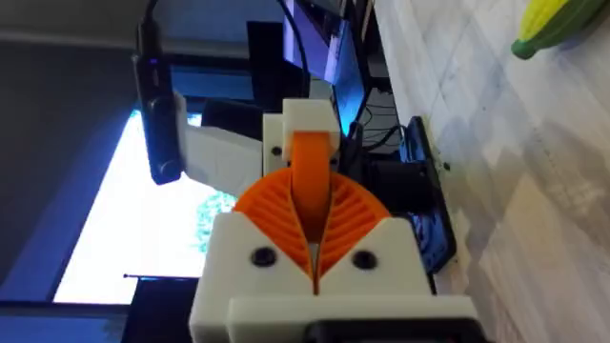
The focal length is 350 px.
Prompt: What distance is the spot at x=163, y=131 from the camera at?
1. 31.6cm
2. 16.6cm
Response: 1

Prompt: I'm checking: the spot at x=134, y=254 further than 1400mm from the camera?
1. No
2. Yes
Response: 2

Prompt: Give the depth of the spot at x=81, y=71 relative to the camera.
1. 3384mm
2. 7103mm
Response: 1

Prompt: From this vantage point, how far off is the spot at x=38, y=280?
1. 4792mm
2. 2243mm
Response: 2

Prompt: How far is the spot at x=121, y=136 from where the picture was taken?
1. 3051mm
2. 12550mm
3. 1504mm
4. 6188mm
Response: 1

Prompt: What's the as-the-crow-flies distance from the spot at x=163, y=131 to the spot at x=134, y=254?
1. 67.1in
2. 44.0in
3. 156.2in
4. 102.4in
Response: 4

